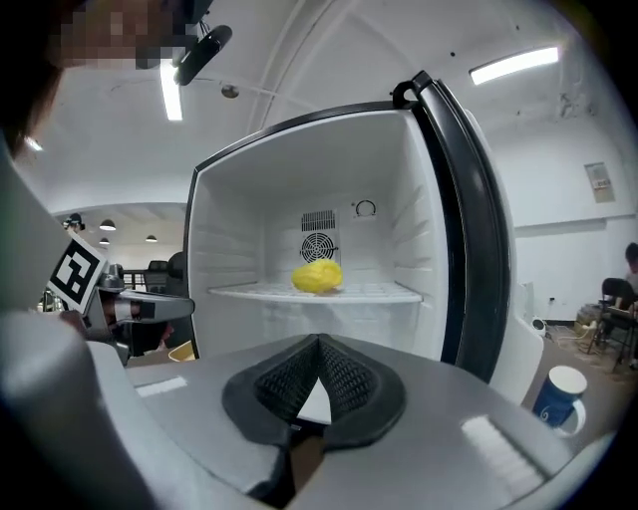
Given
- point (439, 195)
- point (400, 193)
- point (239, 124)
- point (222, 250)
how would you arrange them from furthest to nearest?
point (239, 124) > point (222, 250) > point (400, 193) > point (439, 195)

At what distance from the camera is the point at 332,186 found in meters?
0.338

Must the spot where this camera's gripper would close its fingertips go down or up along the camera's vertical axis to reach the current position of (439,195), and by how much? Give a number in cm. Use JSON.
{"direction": "up", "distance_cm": 11.6}

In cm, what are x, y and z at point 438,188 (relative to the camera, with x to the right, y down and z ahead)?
(12.8, -7.1, 12.8)

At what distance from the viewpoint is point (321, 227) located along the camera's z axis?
1.262ft

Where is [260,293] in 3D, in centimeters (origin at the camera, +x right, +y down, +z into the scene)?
(-9.7, 6.5, 24.3)

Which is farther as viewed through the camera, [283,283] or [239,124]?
[239,124]

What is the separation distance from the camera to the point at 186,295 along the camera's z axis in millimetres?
227

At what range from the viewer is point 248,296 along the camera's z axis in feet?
0.755

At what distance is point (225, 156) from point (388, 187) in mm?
340

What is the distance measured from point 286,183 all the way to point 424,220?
0.939 ft

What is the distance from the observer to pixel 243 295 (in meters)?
0.233

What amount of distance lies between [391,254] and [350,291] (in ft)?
0.504

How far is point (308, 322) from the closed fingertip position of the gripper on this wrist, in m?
0.300

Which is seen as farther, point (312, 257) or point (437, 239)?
point (312, 257)

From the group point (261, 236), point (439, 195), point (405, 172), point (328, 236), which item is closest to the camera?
point (439, 195)

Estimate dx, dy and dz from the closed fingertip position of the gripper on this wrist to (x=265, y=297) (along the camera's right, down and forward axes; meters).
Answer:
(-0.074, 0.012, 0.115)

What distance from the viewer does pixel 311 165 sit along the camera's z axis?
0.867ft

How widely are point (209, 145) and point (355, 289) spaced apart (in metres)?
3.478

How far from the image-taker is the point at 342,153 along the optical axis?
0.757ft

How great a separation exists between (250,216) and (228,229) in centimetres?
8.5

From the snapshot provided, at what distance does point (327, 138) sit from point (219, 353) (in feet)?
1.499

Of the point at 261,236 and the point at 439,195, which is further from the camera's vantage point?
the point at 261,236

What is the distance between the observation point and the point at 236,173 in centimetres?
26.3

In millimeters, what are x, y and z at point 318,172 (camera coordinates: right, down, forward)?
(1, -170, 287)

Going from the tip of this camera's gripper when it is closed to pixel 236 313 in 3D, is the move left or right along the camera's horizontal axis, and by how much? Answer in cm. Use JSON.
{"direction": "left", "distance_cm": 18.8}

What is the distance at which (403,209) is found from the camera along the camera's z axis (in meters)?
0.227
